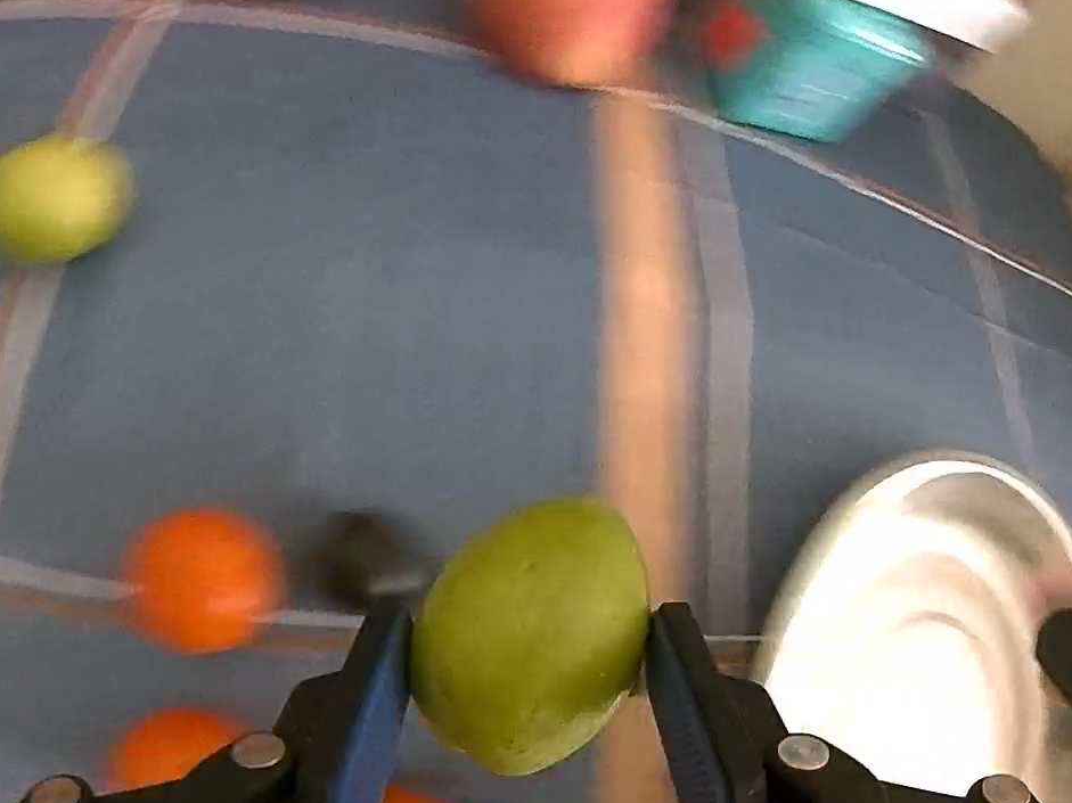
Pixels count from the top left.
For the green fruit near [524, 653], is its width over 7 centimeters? No.
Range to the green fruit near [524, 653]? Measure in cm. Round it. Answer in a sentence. The green fruit near [524, 653] is at a depth of 10 centimeters.
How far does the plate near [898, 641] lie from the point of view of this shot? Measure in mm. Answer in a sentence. In this image, the depth of the plate near [898, 641] is roughly 237 millimeters.
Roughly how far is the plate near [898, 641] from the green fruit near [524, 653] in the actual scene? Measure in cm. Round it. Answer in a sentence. From the plate near [898, 641] to the green fruit near [524, 653] it is 21 centimeters.
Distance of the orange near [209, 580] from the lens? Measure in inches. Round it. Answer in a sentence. The camera is separated from the orange near [209, 580] by 6 inches.
